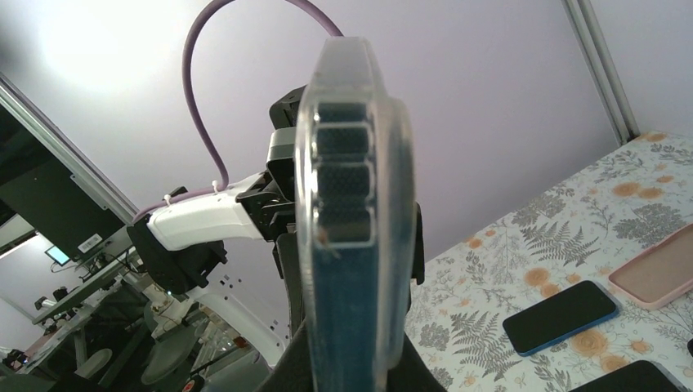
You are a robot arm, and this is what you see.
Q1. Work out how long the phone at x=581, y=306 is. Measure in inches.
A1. 6in.

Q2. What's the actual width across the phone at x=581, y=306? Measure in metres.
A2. 0.07m.

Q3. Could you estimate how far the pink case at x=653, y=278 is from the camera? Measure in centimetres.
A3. 47cm.

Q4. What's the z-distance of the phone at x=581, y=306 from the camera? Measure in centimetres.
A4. 50cm.

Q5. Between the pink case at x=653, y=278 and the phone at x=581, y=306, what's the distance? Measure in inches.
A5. 4in.

